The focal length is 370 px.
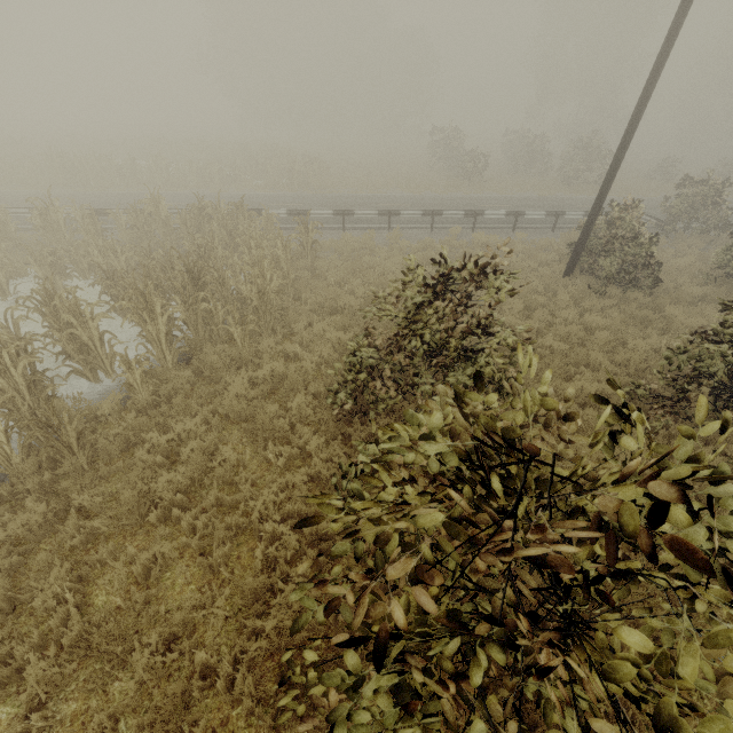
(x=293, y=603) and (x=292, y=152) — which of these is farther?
(x=292, y=152)

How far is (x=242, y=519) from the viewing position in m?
5.13

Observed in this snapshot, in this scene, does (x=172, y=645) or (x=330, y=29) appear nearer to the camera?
(x=172, y=645)

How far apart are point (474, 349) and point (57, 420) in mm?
5893

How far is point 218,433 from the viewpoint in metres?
6.68

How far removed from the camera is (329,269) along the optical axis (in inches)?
501

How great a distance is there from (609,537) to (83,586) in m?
5.65

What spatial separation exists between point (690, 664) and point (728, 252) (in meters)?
15.0

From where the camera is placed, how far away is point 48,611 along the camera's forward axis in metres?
4.21

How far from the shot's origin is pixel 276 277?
32.0 feet

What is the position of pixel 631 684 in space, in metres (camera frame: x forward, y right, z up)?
(2.06, 1.49, -1.79)

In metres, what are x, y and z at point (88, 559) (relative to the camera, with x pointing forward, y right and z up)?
(4.59, -3.48, -2.42)

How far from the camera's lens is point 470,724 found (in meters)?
2.01

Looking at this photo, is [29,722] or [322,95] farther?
[322,95]

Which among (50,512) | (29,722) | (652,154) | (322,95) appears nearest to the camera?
(29,722)

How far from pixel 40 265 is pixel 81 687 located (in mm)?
11670

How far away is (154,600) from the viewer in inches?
175

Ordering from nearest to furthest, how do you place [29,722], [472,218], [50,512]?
[29,722], [50,512], [472,218]

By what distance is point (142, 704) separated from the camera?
3.68m

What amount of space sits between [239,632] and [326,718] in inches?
110
